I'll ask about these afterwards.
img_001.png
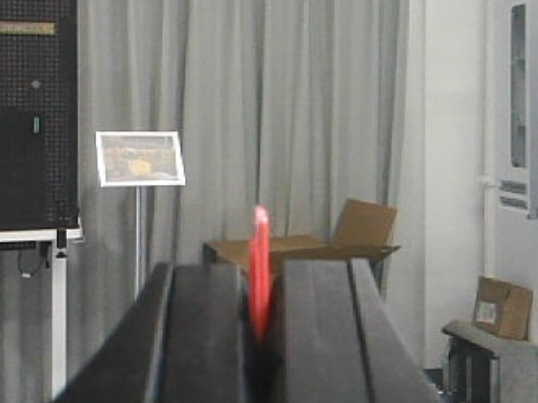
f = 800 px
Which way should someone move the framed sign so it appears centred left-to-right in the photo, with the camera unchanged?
right
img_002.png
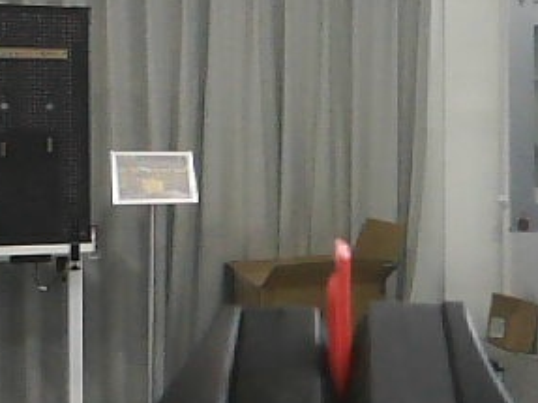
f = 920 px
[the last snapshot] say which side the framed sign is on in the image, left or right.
left
